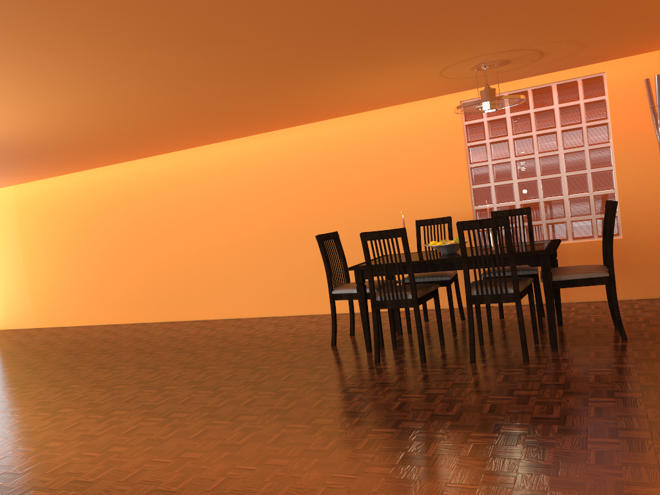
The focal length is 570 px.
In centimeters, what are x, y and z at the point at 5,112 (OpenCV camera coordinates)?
(-178, -74, 313)

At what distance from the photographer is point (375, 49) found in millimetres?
2851

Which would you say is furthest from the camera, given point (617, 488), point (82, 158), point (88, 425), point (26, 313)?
point (26, 313)

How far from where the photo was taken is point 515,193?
4603 millimetres

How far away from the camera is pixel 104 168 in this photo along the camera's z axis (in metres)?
6.40

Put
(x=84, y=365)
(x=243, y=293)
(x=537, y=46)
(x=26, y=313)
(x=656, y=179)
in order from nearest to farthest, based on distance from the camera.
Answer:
1. (x=537, y=46)
2. (x=656, y=179)
3. (x=84, y=365)
4. (x=243, y=293)
5. (x=26, y=313)

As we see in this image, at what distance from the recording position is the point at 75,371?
4.34 metres

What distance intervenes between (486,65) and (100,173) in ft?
15.1

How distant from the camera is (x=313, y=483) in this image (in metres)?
2.01

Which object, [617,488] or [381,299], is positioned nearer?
[617,488]

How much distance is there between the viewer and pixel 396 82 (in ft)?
12.0

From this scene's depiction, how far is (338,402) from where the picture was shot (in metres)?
2.84

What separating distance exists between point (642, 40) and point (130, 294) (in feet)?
17.7

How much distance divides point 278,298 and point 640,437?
3948mm

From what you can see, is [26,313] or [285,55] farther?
[26,313]

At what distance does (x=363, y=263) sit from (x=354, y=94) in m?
1.15

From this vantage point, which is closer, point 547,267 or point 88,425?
point 88,425

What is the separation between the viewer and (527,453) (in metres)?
2.03

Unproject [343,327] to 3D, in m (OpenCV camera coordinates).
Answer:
(0.11, 0.66, 4.68)

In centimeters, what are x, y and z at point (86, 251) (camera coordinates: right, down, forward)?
(-283, 4, 665)

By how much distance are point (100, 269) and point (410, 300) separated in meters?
4.49

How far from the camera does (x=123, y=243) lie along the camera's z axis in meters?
6.40

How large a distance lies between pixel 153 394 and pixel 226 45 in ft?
6.85
